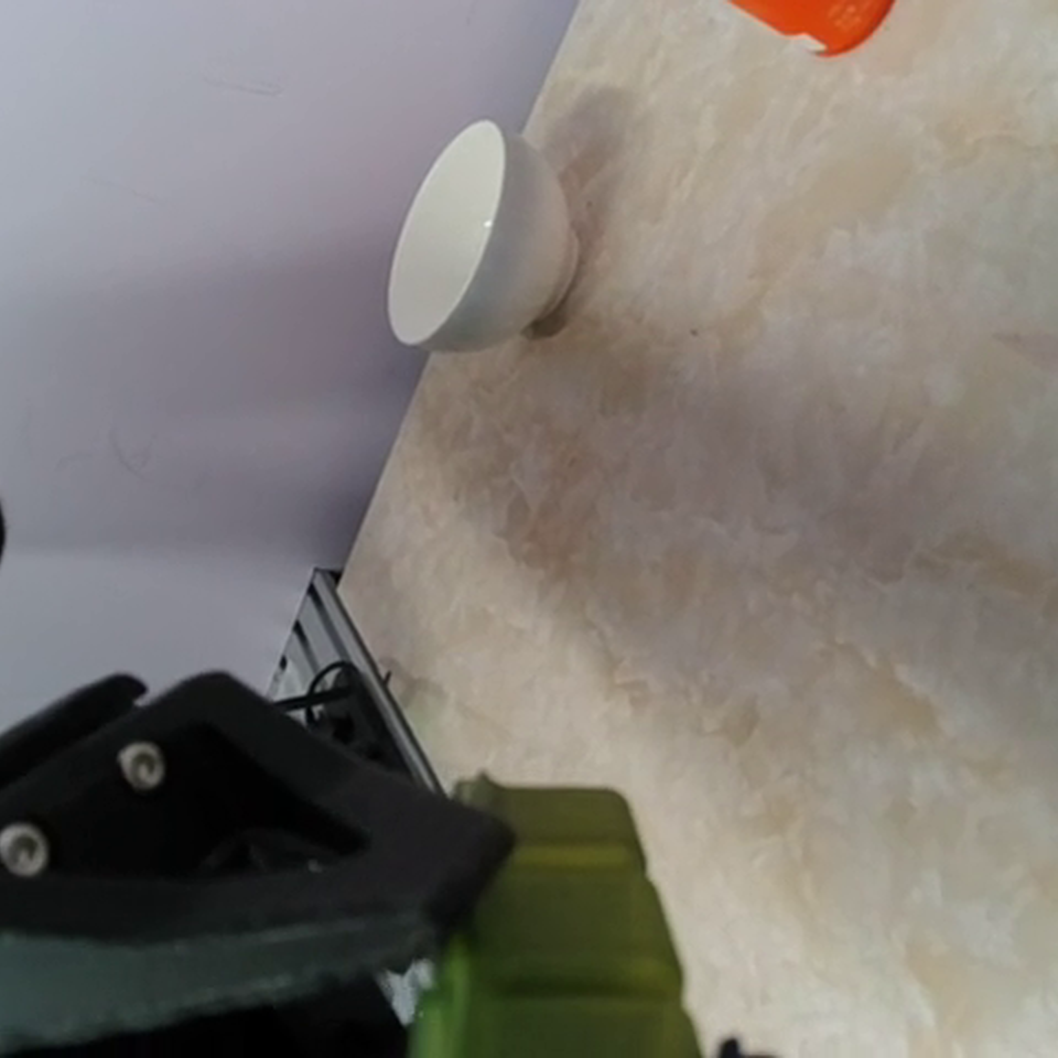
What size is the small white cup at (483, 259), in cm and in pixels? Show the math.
True size ≈ 10.7 cm
Opposite edges: (438, 350), (537, 152)
Size in the image = √((537 - 438)² + (350 - 152)²) = 221 px
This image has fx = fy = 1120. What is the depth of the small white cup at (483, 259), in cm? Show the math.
Distance = focal length × true size / size in the image = 1120 × 10.7 / 221 = 54.2 cm
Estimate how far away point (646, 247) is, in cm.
51.2
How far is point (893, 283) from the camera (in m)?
0.371
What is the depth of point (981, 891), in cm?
28.7
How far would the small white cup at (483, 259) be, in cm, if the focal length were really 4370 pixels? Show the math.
Distance = focal length × true size / size in the image = 4370 × 10.7 / 221 = 211.6 cm
